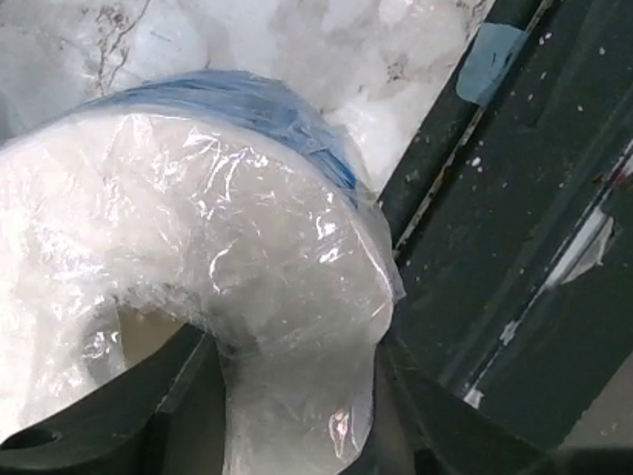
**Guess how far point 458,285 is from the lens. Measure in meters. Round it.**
About 0.26 m

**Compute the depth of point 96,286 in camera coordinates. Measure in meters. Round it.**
About 0.13 m

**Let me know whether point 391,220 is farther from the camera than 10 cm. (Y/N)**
Y

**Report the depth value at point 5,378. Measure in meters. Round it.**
About 0.13 m

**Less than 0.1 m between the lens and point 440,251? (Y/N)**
N

